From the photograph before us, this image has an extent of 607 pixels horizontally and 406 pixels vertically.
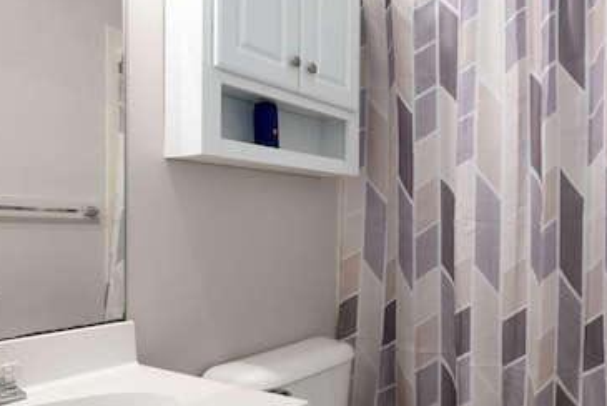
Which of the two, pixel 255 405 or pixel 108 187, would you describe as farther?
pixel 108 187

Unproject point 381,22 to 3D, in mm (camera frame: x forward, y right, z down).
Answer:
(1847, 276, -619)

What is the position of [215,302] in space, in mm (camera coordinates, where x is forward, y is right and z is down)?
(1468, -233, 270)

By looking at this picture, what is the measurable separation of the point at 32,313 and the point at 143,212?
32cm

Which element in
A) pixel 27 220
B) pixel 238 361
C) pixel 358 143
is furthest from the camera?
pixel 358 143

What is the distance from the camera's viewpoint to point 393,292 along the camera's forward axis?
1.82m

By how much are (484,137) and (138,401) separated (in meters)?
1.18

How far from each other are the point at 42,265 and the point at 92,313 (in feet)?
0.48

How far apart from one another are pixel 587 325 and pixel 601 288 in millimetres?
111

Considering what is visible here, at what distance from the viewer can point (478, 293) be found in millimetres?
1572

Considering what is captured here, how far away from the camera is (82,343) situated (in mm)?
1168

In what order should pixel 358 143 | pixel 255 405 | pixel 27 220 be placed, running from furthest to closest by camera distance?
pixel 358 143 → pixel 27 220 → pixel 255 405

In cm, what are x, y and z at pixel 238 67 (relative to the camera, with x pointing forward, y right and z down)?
(132, -15, -32)

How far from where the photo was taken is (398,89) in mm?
1801

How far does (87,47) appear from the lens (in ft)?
4.01

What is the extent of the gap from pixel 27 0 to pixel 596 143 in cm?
141

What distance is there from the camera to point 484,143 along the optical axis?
62.4 inches

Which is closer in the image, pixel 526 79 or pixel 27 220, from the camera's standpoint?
pixel 27 220

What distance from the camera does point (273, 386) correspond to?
1.35m

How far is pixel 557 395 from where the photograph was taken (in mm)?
1447

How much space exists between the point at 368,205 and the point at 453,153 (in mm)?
344

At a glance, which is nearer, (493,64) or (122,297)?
(122,297)

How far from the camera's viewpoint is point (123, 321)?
1.25 m
